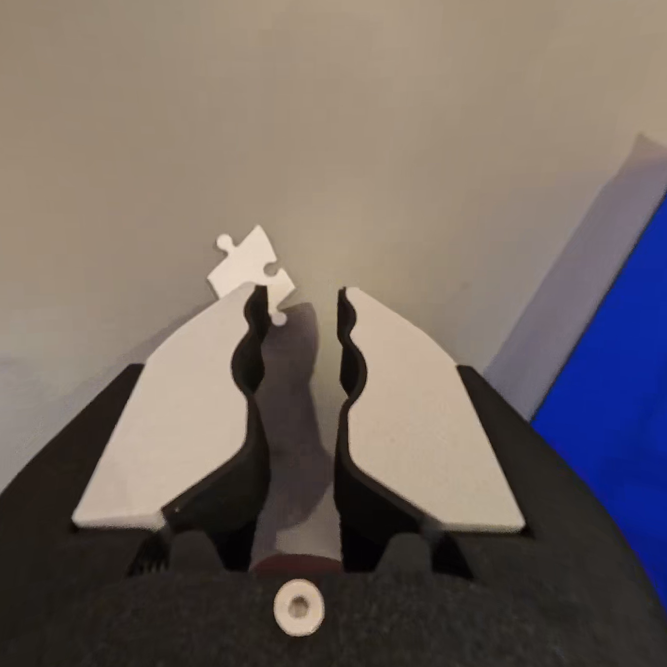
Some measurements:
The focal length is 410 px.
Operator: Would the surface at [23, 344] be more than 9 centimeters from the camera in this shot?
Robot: yes
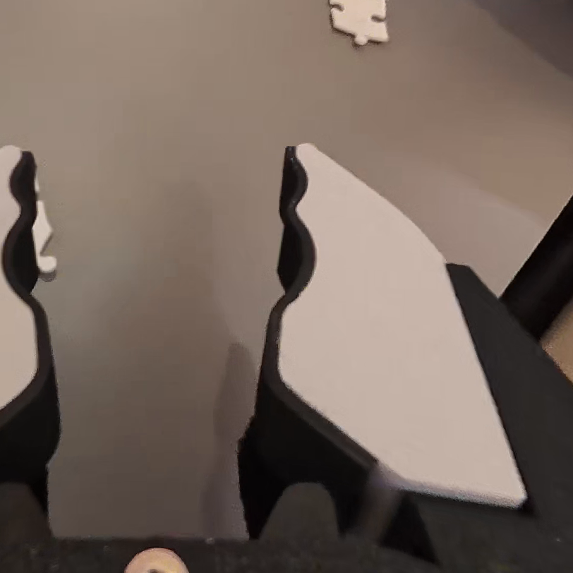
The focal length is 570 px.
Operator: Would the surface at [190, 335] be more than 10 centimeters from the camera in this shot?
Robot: yes
